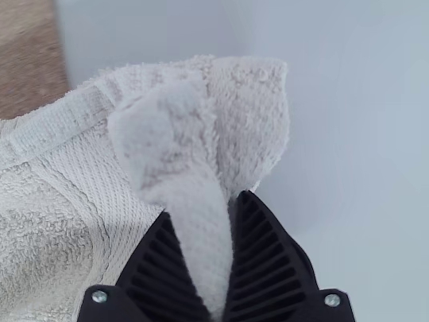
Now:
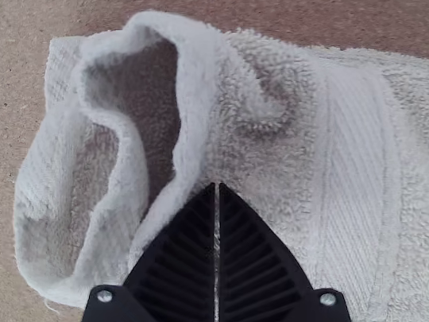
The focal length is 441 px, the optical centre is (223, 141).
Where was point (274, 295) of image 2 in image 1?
on the gripper
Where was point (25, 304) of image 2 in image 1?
out of view
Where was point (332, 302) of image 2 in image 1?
on the gripper
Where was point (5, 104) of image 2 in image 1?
out of view
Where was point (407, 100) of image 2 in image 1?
out of view
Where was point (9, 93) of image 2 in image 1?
out of view
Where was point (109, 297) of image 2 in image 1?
on the gripper
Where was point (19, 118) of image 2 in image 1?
out of view
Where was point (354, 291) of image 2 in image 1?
out of view
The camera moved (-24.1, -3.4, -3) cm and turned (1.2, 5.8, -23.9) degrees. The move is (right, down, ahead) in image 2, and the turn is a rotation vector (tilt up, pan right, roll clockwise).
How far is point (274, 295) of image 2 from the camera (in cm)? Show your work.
In image 1: it moves with the camera, so can't triangulate
Depth ≈ 9.9 cm
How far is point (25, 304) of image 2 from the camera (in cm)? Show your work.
In image 1: out of view, so can't triangulate
Depth ≈ 16.9 cm
